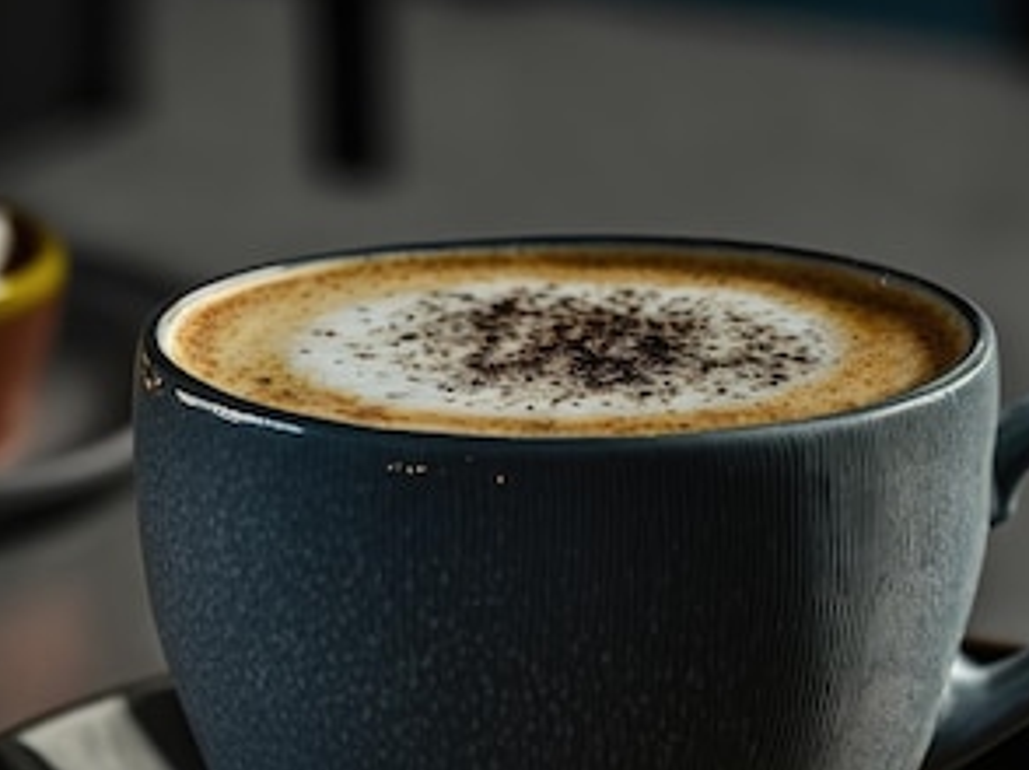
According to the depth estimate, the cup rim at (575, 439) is 0.513 meters from the camera.
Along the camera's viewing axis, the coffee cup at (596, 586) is 0.517 meters out.
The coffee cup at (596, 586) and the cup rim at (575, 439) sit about 0.016 meters from each other.
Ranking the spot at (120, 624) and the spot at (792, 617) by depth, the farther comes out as the spot at (120, 624).
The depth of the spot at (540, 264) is 0.597 meters.
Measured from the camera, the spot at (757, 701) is 0.528 meters away.
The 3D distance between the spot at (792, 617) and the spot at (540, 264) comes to 0.088 meters.
